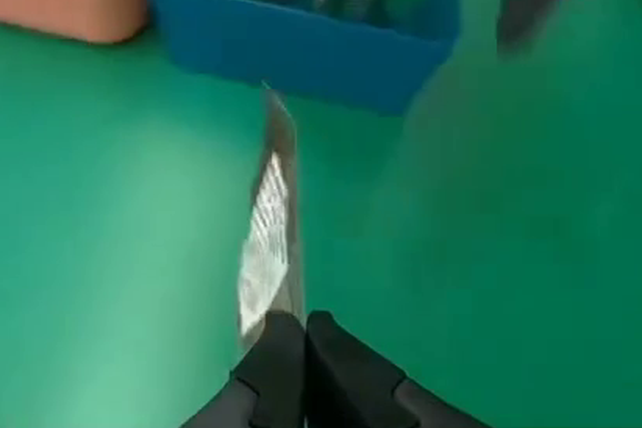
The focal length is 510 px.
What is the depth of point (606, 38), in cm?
42.0
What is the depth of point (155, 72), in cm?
33.9
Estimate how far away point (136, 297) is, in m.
0.26
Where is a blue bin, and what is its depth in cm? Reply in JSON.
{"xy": [356, 64], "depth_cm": 31.7}
